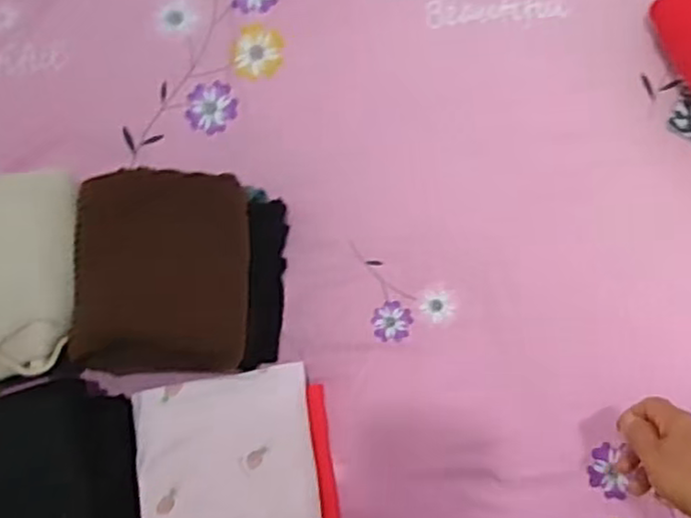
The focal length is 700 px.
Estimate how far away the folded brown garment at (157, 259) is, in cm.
71.8
